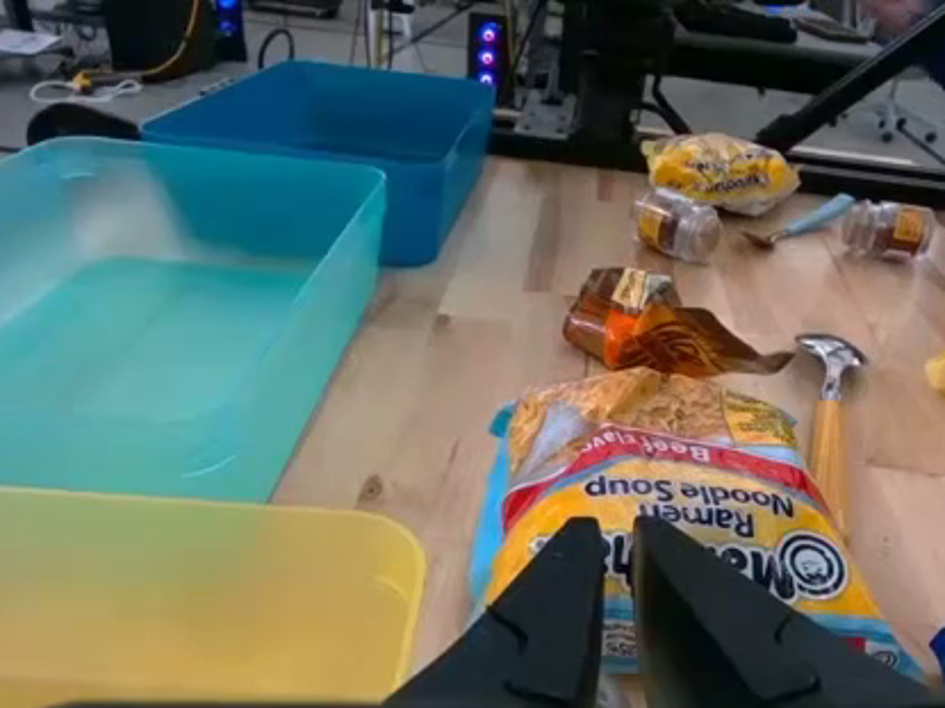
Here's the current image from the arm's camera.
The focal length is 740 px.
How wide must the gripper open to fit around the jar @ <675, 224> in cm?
3.9
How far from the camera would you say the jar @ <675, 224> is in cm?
51.1
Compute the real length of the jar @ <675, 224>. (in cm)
6.5
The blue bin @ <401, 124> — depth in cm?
65.2
